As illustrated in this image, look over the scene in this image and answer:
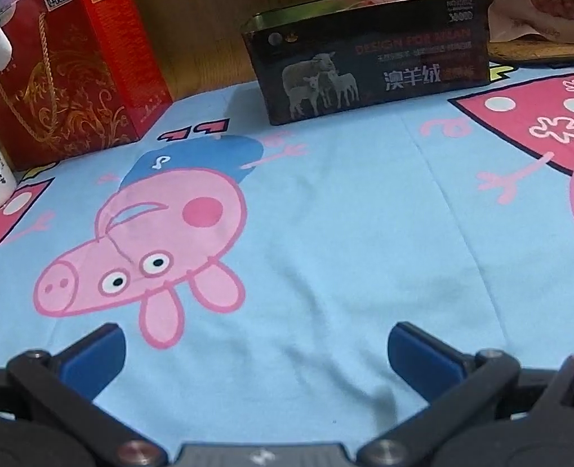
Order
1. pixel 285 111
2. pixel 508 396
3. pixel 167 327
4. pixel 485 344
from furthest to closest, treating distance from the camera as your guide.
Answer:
1. pixel 285 111
2. pixel 167 327
3. pixel 485 344
4. pixel 508 396

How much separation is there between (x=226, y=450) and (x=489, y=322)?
0.138 meters

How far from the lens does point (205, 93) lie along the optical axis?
461mm

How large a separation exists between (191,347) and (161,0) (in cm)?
41.6

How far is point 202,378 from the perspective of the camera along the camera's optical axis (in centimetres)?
17.2

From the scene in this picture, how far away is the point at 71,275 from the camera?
0.824ft

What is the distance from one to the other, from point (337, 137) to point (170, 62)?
0.290m

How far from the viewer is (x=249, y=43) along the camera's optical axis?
300 mm

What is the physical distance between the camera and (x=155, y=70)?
1.441ft

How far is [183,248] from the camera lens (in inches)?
9.58

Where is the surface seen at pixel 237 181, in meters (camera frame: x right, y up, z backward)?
(-0.033, 0.035, -0.285)

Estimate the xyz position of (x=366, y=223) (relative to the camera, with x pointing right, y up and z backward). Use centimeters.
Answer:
(4.3, 0.5, -22.1)

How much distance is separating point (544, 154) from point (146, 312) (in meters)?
0.252

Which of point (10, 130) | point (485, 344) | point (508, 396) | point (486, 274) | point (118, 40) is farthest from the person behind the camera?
point (10, 130)

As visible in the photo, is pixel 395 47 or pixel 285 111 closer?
pixel 395 47

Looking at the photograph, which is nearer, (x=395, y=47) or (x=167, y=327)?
(x=167, y=327)

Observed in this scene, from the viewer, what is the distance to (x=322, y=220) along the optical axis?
231 millimetres

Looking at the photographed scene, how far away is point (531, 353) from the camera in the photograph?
0.141m

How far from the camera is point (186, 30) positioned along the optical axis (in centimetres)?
45.1

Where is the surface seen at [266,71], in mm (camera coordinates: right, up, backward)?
(-15, 127, -312)

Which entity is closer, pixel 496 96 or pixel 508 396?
pixel 508 396

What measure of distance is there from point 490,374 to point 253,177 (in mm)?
226

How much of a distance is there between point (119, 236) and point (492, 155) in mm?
251
